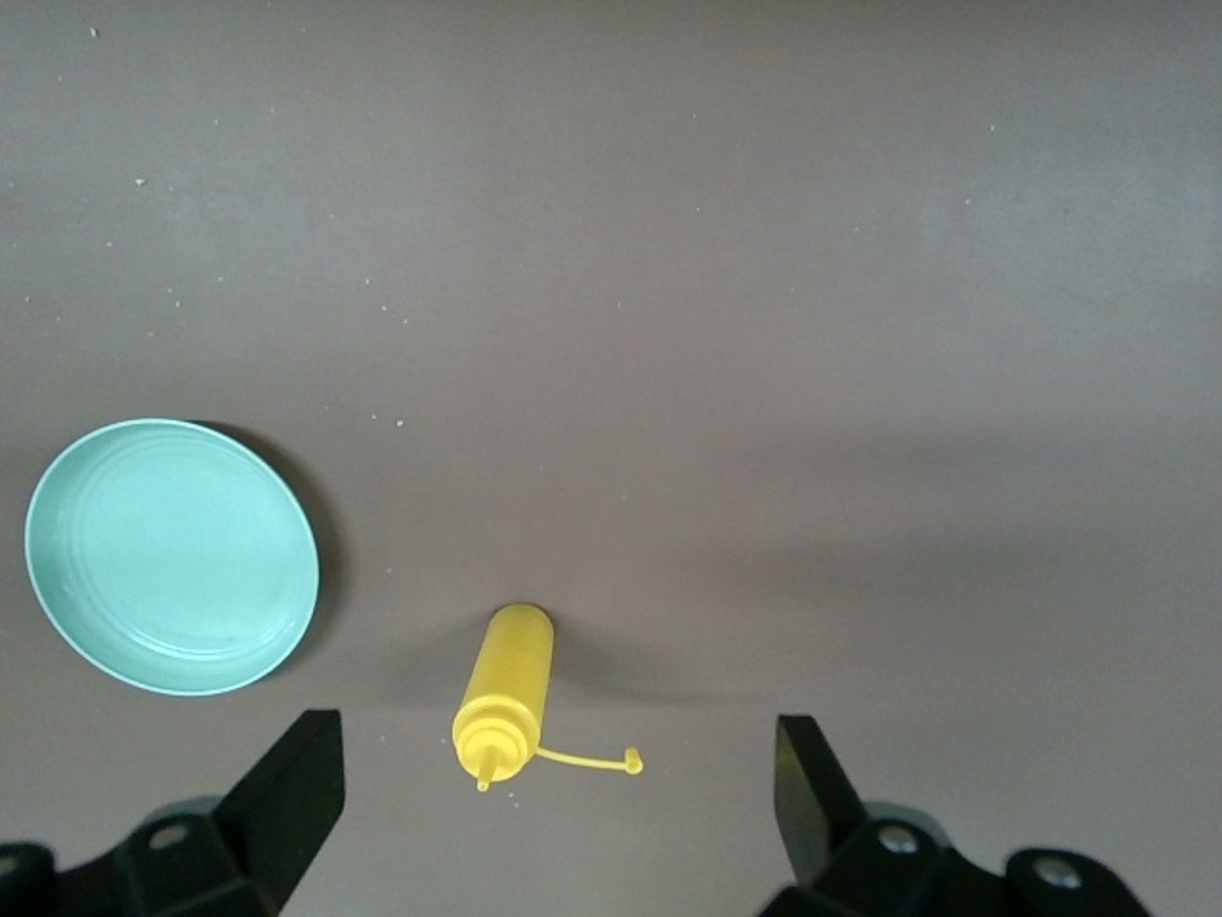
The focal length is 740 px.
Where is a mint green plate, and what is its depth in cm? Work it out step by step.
Pixel: (172, 554)
Endpoints: (36, 489), (306, 624)
Span in pixels = sqrt((306 - 36)^2 + (624 - 489)^2) = 302 px
Actual span ≈ 19.9 cm
Depth = focal length * actual span / span in pixels = 740 * 19.9 / 302 = 48.8 cm
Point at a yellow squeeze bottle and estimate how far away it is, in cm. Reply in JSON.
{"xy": [499, 721], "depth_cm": 37.1}
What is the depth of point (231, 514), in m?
0.51
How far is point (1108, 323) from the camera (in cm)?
49.1
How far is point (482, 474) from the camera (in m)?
0.51
